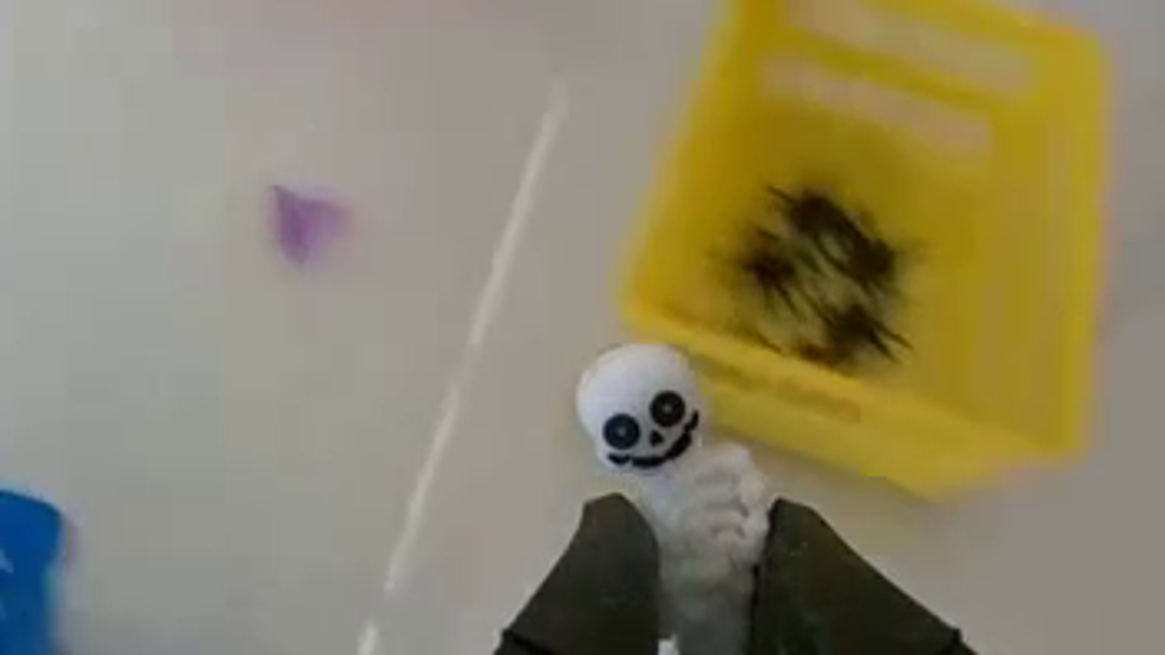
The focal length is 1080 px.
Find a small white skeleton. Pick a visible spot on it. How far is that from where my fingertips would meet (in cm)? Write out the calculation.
Where the fingertips would meet: pixel (704, 554), depth ≈ 11.0 cm
Small white skeleton: pixel (703, 494), depth ≈ 10.2 cm
Forward = object depth - fingertip depth = 10.2 - 11.0 = -0.8 cm
Right of the fingertips ≈ -0.1 cm
Down from the fingertips ≈ -0.7 cm
Straight-line distance = sqrt(forward^2 + right^2 + down^2) = sqrt((-0.8)^2 + (-0.1)^2 + (-0.7)^2) = 1.1 cm
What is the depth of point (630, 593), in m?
0.08
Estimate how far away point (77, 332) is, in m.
0.28
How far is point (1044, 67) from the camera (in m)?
0.32
